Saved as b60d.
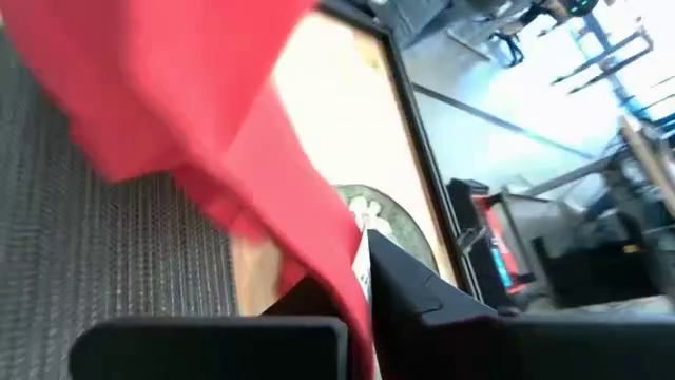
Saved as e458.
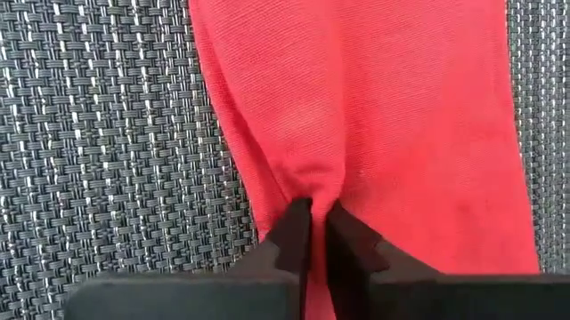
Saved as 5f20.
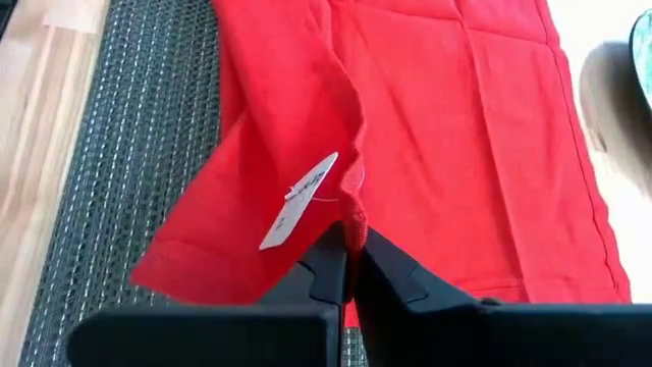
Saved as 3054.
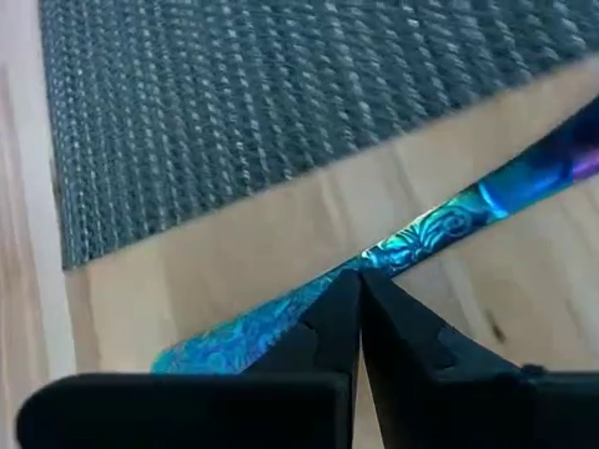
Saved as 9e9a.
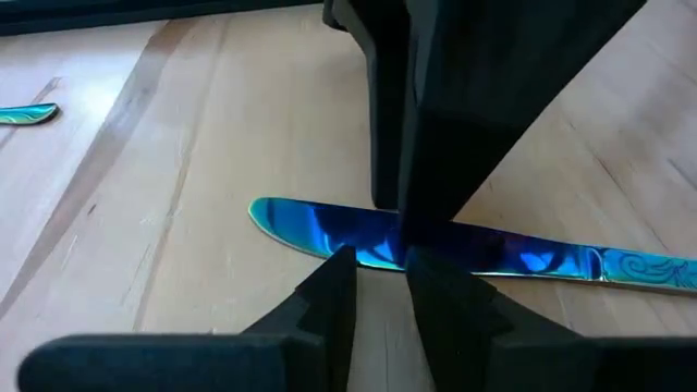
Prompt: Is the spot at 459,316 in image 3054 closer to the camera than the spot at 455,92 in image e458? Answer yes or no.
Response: Yes.

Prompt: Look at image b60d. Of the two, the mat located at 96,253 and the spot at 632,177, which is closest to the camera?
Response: The mat located at 96,253.

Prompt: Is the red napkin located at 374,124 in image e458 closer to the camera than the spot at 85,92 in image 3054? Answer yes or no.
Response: Yes.

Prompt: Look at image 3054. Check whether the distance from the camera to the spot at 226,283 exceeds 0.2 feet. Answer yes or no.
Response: Yes.

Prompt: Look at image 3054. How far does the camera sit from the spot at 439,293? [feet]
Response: 0.3 feet.

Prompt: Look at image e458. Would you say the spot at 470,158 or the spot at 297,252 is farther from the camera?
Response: The spot at 470,158.

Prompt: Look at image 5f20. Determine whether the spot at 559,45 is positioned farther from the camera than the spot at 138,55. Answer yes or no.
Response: Yes.

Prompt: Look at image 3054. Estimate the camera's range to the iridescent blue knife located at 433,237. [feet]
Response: 0.4 feet.

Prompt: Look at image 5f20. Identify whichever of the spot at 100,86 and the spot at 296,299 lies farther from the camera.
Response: The spot at 100,86.

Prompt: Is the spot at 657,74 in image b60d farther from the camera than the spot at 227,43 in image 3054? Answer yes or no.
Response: Yes.

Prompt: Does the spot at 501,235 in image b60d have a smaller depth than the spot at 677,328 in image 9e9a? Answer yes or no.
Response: No.

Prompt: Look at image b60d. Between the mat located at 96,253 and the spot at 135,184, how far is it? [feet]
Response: 0.2 feet.

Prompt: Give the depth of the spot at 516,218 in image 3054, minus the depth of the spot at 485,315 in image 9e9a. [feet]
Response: 0.1 feet.

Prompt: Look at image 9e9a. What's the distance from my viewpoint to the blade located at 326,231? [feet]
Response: 0.4 feet.

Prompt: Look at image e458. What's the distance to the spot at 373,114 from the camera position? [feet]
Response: 0.4 feet.

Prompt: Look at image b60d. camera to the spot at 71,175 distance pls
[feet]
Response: 0.9 feet.

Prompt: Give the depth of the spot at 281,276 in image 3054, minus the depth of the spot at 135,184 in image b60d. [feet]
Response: -0.5 feet.

